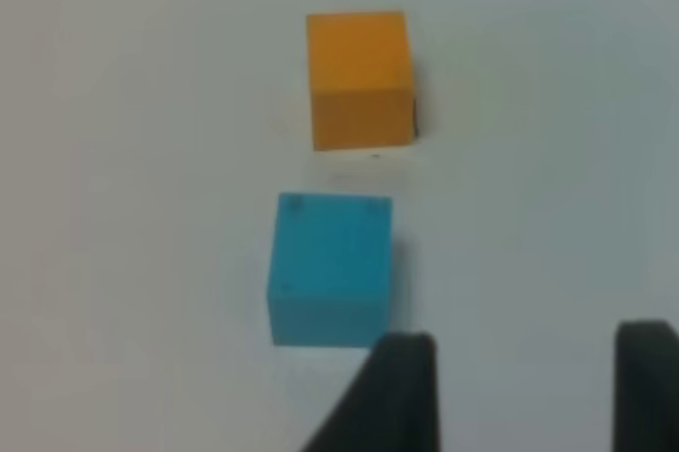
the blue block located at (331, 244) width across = 4 centimetres
